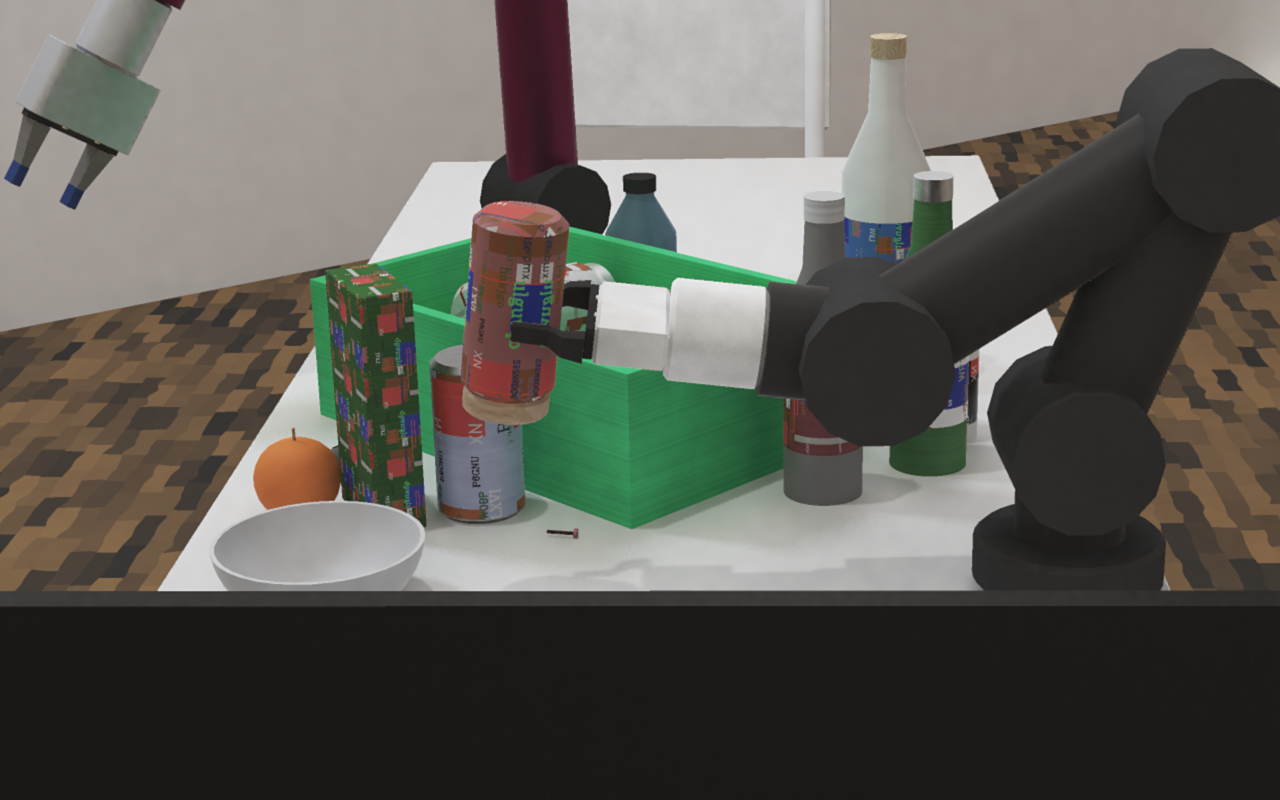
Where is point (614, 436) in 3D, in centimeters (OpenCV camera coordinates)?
(-1.9, 2.7, 155.7)

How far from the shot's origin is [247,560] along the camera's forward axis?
4.822 ft

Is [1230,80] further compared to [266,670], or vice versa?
[1230,80]

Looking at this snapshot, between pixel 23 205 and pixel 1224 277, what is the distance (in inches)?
93.60

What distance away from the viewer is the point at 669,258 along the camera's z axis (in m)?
1.831

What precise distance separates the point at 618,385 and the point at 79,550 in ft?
5.837

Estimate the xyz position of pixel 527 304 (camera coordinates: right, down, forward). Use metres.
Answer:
(-0.072, -0.061, 1.367)

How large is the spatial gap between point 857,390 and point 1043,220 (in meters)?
0.159

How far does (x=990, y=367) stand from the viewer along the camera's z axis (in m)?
1.903

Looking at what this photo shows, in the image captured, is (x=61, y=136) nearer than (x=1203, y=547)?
No

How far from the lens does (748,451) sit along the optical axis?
1644 mm

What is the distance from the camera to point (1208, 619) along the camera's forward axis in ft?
3.697

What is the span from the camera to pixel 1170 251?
1352mm

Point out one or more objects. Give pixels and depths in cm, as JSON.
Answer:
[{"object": "box", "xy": [376, 388], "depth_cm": 153.3}, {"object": "can", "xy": [472, 452], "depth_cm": 156.3}]

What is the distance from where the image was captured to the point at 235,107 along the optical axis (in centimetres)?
432.8

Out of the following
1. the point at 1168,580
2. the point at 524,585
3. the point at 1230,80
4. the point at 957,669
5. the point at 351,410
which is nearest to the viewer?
the point at 957,669

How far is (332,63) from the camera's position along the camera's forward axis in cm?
443.1

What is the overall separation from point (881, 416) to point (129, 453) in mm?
2348
